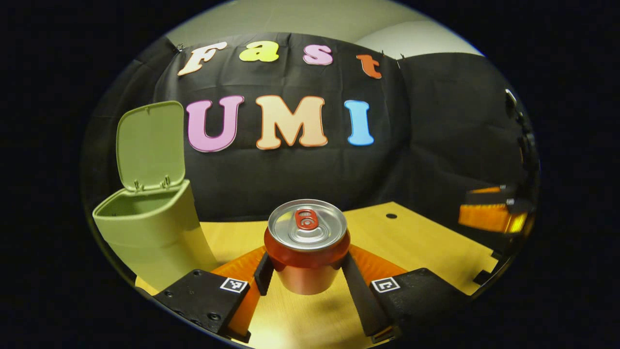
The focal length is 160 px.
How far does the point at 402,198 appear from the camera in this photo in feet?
2.386

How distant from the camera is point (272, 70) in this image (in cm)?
58.4

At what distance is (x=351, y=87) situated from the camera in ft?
2.261

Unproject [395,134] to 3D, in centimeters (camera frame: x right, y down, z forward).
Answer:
(45.5, -24.7, 69.3)

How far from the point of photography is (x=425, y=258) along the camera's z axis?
0.286 meters

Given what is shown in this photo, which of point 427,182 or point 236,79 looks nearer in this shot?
point 236,79

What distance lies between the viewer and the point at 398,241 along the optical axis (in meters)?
0.400

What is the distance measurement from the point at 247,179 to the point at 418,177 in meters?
0.866

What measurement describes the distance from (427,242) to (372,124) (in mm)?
669

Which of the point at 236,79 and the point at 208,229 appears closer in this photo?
the point at 208,229

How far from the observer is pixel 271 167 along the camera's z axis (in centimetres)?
67.8

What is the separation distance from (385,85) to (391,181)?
640 millimetres

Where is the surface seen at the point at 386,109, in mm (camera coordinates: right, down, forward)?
(414, -411, 683)

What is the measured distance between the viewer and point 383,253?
1.170 feet

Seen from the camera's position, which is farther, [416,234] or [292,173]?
[292,173]

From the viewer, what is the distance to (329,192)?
30.37 inches

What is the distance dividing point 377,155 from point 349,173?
178 millimetres

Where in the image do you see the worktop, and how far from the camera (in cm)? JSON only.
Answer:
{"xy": [411, 242], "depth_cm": 38.1}
